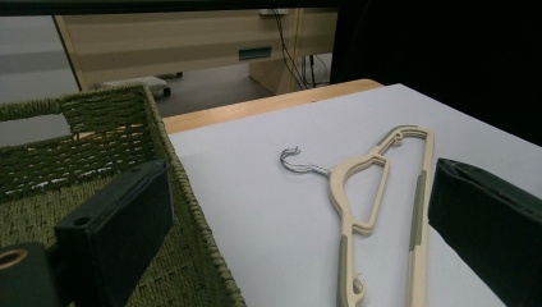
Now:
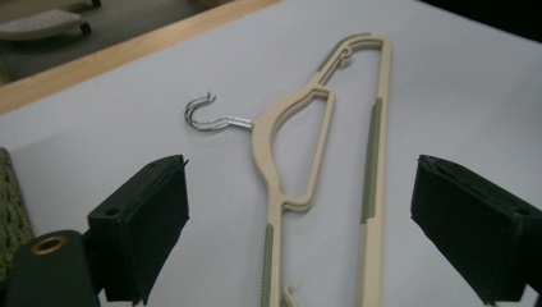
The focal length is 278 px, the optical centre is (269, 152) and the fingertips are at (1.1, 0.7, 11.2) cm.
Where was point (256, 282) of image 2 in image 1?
[333, 271]
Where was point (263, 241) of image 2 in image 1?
[337, 248]
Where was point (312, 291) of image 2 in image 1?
[374, 287]
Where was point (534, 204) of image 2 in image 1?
out of view
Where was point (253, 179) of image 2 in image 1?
[329, 209]
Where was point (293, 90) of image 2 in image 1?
[358, 155]
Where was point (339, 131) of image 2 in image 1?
[393, 188]
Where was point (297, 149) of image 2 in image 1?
[361, 193]
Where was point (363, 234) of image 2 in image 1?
[412, 256]
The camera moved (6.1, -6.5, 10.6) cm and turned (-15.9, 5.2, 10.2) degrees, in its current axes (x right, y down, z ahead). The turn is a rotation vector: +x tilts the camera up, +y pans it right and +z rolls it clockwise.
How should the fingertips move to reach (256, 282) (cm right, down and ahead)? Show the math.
In image 1: (333, 271)
Lens distortion: small
Corrected for the turn = (333, 271) rotated by (15.9, -5.2, -10.2) degrees = (315, 177)
Parallax in y = 177 - 282 = -105 px
Pixels from centre = 177 - 152 = 25 px
Depth = (focal length × move down - pixels from centre × move ahead) / parallax = (278 × (-6.5) - 25 × 10.6) / (-105) = (-1807 - 265) / (-105) = -2072 / (-105) = 19.7 cm
Right of the camera = (x - centre x) × depth / focal length = (256 - 269) × 19.7 / 278 = -0.9 cm
Down from the camera = (y - centre y) × depth / focal length = (282 - 152) × 19.7 / 278 = 9.2 cm
From the fingertips = (right, down, depth) - fingertips = (-0.9, 9.2, 19.7) - (1.1, 0.7, 11.2) = (-2.0, 8.5, 8.5) cm
Between the fingers? no
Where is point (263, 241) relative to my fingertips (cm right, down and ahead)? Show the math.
In image 1: (337, 248)
Lens distortion: small
Corrected for the turn = (337, 248) rotated by (15.9, -5.2, -10.2) degrees = (316, 156)
Parallax in y = 156 - 241 = -85 px
Pixels from centre = 156 - 152 = 4 px
Depth = (focal length × move down - pixels from centre × move ahead) / parallax = (278 × (-6.5) - 4 × 10.6) / (-85) = (-1807 - 42.4) / (-85) = -1849.4 / (-85) = 21.8 cm
Right of the camera = (x - centre x) × depth / focal length = (263 - 269) × 21.8 / 278 = -0.5 cm
Down from the camera = (y - centre y) × depth / focal length = (241 - 152) × 21.8 / 278 = 7.0 cm
From the fingertips = (right, down, depth) - fingertips = (-0.5, 7.0, 21.8) - (1.1, 0.7, 11.2) = (-1.6, 6.3, 10.6) cm
Between the fingers? no
